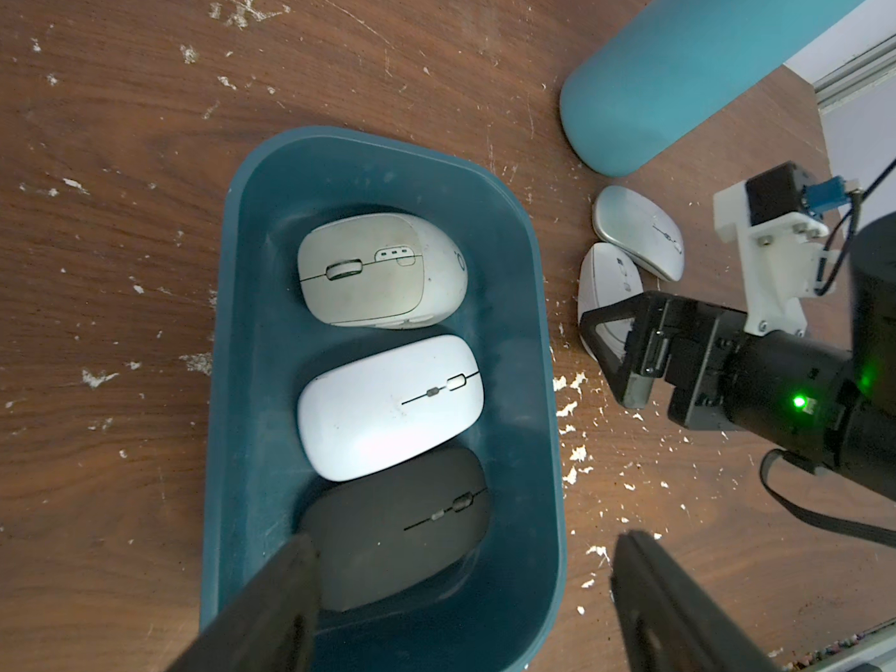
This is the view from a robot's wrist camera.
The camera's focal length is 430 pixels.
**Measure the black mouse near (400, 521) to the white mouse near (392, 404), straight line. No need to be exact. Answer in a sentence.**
The segment joining the black mouse near (400, 521) and the white mouse near (392, 404) has a length of 6 cm.

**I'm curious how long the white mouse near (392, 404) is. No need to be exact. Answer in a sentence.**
The object referred to as the white mouse near (392, 404) is roughly 11 cm long.

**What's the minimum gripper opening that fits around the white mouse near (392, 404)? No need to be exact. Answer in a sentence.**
A grasp on the white mouse near (392, 404) requires a jaw opening of about 5 cm.

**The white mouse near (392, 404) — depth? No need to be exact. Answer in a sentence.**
Measured from the camera, the white mouse near (392, 404) is 23 cm away.

